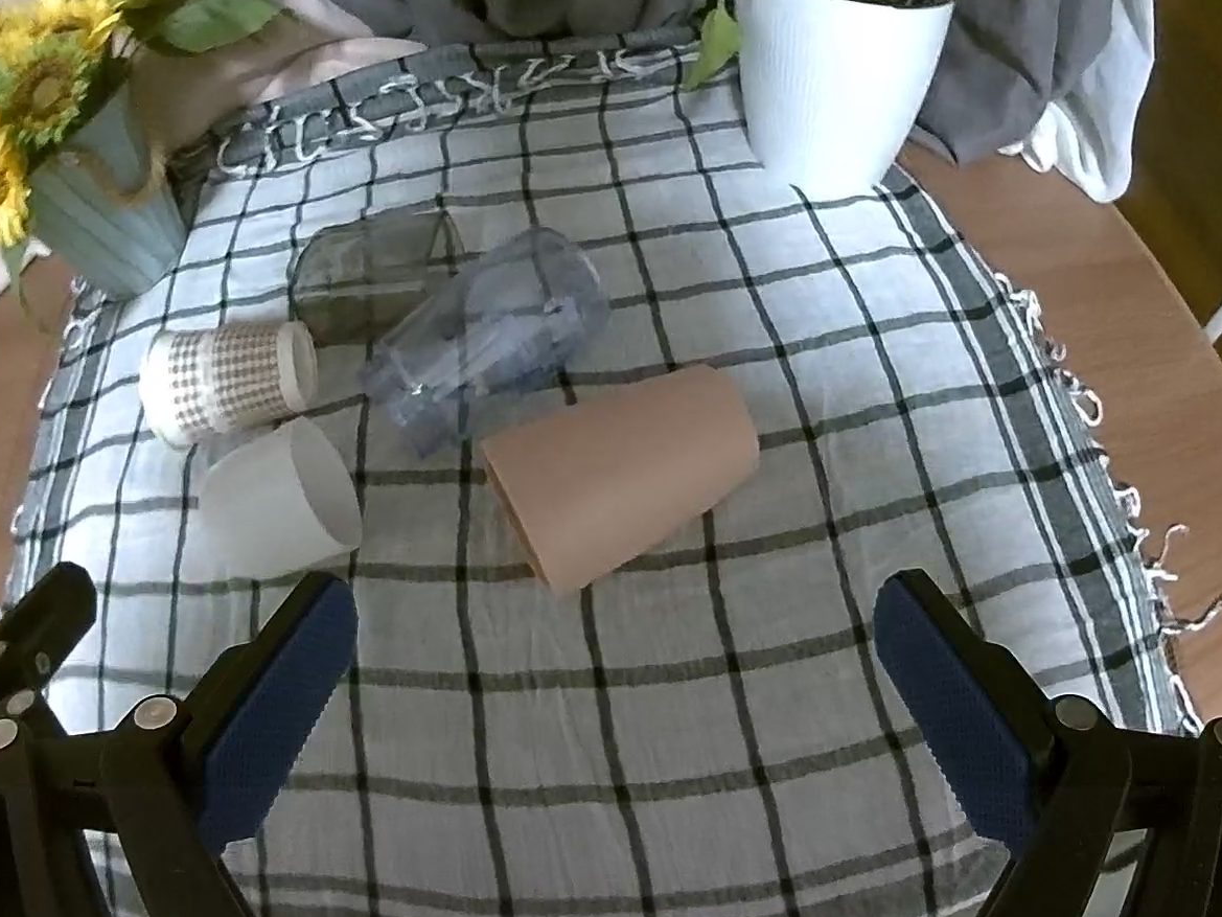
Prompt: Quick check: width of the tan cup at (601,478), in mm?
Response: Probably around 65 millimetres.

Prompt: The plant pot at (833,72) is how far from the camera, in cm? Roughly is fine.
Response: The camera is 33 centimetres from the plant pot at (833,72).

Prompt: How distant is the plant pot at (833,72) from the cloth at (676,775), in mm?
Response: Roughly 380 millimetres in a straight line.

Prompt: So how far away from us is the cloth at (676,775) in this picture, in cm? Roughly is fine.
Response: About 24 centimetres.

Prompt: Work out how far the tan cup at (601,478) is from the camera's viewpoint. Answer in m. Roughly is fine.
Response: 0.25 metres.

